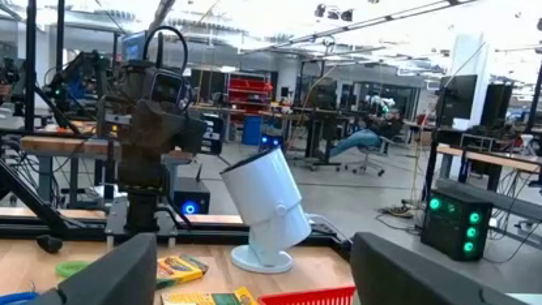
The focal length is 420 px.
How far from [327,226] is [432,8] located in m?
4.91

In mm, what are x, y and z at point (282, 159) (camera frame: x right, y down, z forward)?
(16, 12, 681)

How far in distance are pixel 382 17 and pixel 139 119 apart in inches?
203.04

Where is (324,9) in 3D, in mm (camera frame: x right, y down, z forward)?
(606, -1678, 5235)

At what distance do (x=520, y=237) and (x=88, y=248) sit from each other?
3620mm

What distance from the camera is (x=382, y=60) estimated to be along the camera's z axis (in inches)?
216.35

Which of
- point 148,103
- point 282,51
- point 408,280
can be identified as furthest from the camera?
point 282,51

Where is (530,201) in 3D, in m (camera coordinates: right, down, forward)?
(1.904, 0.371, 3.359)

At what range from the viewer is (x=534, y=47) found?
4496 millimetres

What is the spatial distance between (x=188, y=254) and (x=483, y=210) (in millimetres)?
3221

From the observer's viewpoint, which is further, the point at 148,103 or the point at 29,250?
the point at 29,250

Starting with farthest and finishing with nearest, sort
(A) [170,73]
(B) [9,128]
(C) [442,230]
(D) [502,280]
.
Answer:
(C) [442,230] > (D) [502,280] > (B) [9,128] > (A) [170,73]

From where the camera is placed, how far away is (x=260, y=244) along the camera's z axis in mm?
676

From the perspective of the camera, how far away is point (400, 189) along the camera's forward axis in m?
5.34

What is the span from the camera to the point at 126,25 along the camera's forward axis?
14.056ft

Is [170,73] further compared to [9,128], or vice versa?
[9,128]

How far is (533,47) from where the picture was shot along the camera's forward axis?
4495 mm

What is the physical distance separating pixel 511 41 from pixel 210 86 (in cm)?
320.0

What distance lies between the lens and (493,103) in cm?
383.7

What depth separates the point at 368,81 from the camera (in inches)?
222.22

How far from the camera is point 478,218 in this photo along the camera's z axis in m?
3.41

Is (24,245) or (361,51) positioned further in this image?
(361,51)

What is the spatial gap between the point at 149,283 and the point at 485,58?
4.36 m
